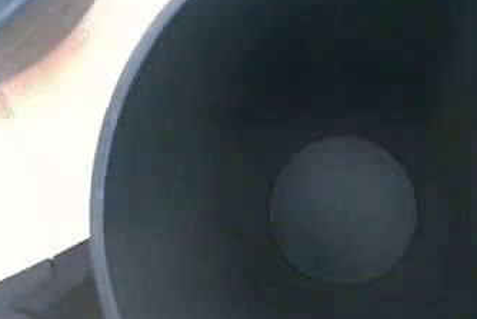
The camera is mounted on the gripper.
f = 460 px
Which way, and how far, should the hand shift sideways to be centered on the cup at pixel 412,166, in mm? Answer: 24 mm to the right
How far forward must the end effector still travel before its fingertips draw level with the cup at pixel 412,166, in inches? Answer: 1.8 in
